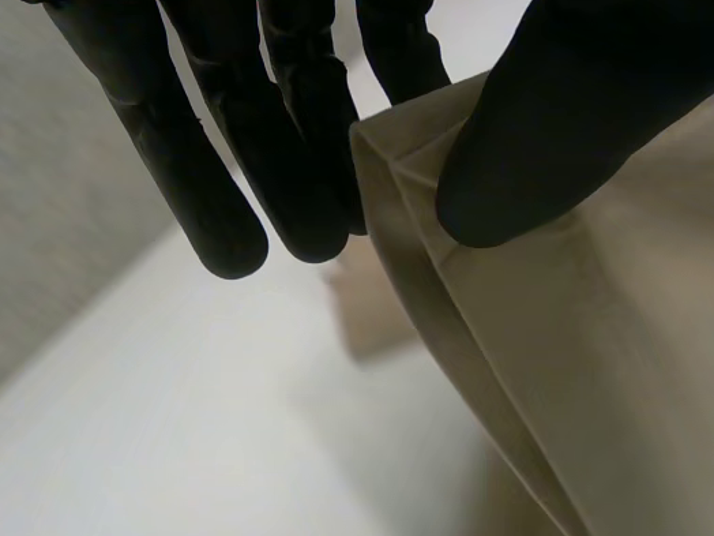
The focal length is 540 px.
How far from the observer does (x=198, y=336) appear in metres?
0.590

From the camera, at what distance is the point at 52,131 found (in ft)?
2.157

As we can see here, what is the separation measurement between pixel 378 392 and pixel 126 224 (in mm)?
468

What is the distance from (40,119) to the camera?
64.8 cm

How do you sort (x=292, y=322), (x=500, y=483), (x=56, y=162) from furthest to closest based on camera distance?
(x=56, y=162) → (x=292, y=322) → (x=500, y=483)

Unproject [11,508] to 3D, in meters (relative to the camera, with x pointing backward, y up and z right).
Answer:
(-0.549, -0.243, -0.350)

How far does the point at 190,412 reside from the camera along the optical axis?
52.1cm

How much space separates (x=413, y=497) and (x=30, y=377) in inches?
22.12

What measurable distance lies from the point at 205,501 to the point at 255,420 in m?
0.076

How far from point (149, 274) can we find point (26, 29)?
31.4 cm

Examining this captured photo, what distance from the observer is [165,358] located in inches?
23.33

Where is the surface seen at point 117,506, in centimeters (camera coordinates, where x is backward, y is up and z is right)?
(-49.5, -21.9, -21.9)

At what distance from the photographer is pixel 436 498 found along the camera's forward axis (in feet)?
1.197

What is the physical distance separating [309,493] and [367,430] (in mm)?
64

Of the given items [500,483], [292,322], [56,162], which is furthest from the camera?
[56,162]

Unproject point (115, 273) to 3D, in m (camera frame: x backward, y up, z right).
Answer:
(-0.741, -0.007, -0.331)

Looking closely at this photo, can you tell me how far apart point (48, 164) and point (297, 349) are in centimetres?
41.5

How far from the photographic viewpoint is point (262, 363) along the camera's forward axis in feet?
1.700

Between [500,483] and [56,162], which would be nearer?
[500,483]

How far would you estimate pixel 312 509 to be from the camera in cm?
39.9

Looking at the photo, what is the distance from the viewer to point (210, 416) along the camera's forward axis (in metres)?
0.504

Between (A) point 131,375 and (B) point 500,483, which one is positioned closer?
(B) point 500,483
